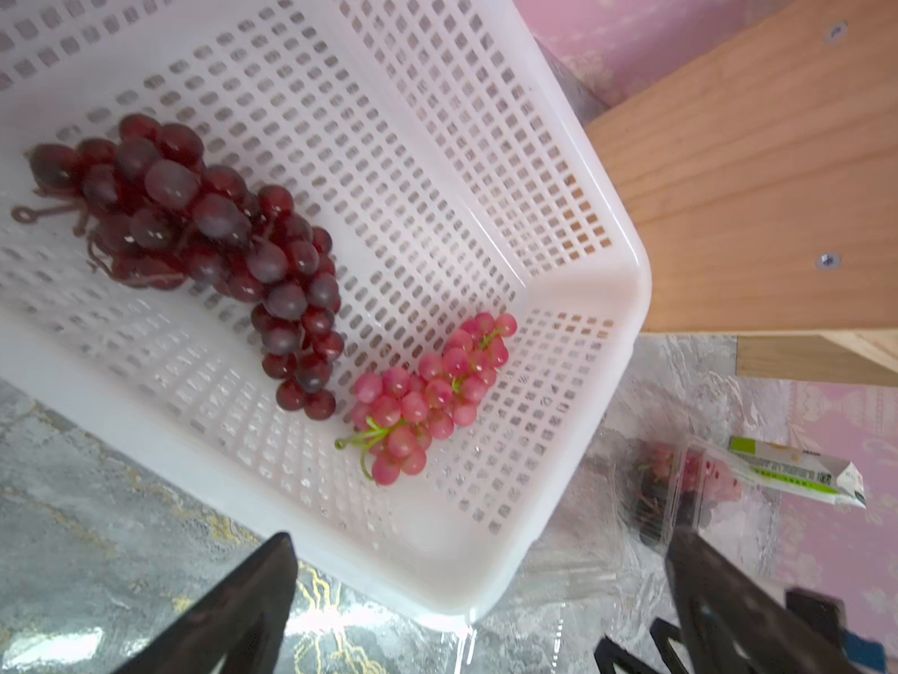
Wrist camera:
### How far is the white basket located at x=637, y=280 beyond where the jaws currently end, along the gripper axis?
Looks like 20.7cm.

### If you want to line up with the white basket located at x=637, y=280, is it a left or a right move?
It's right for the white basket located at x=637, y=280.

